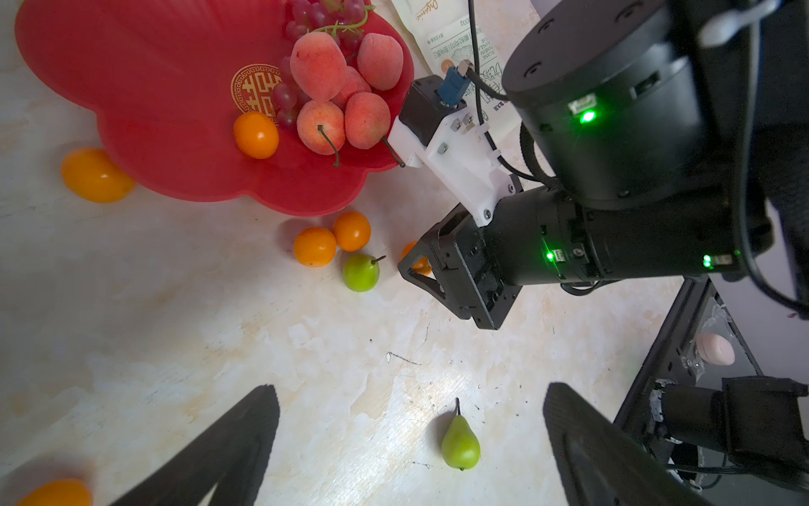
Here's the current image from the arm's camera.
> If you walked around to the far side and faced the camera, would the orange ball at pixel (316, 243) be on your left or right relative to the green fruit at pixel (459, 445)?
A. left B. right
B
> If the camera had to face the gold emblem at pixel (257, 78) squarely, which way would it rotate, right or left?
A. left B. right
A
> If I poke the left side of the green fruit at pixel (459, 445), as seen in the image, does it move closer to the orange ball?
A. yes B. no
B
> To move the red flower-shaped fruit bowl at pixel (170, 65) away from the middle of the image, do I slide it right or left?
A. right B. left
B
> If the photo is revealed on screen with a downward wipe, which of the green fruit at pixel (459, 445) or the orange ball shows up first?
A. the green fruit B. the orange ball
B
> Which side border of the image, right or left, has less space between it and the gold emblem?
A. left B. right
A
